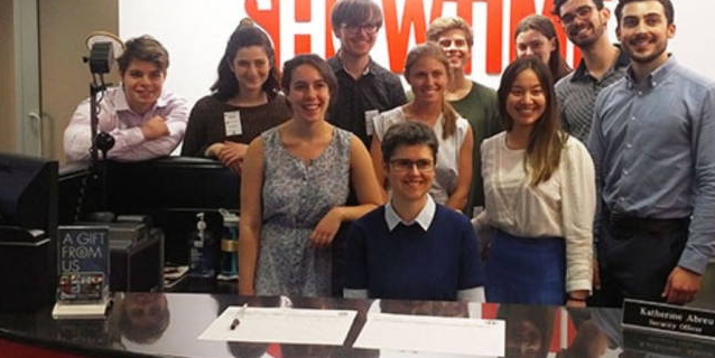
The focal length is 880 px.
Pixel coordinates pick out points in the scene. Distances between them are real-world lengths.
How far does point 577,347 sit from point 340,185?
1172mm

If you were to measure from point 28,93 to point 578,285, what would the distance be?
381cm

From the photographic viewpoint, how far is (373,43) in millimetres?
3418

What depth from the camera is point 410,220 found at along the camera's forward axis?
2.25 metres

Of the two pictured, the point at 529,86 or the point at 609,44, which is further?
the point at 609,44

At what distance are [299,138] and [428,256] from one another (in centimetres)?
65

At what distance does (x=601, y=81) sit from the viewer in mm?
3233

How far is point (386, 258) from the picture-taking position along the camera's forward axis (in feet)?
7.35

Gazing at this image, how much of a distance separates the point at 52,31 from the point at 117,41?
6.45ft

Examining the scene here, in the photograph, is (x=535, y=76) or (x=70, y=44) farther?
(x=70, y=44)

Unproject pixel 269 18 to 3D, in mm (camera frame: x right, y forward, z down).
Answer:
(-495, 4994, -906)

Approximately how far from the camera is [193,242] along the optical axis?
3.27 meters

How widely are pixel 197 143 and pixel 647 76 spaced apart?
169 centimetres

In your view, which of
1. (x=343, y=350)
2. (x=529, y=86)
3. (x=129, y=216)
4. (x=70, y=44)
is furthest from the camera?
(x=70, y=44)

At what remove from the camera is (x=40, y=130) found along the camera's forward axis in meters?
5.26

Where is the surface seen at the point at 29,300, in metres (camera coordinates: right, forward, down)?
(-0.68, 1.84, 0.25)

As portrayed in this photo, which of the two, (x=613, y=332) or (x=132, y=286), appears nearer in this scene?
(x=613, y=332)

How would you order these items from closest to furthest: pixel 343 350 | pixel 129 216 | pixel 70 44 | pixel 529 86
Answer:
pixel 343 350 < pixel 529 86 < pixel 129 216 < pixel 70 44

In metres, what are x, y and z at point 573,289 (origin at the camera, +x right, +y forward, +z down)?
(0.63, 2.54, 0.32)

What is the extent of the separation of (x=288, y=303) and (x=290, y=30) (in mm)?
3312

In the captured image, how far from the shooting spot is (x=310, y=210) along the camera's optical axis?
8.63ft

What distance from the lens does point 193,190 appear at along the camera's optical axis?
11.0 ft

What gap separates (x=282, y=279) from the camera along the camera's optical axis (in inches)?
105
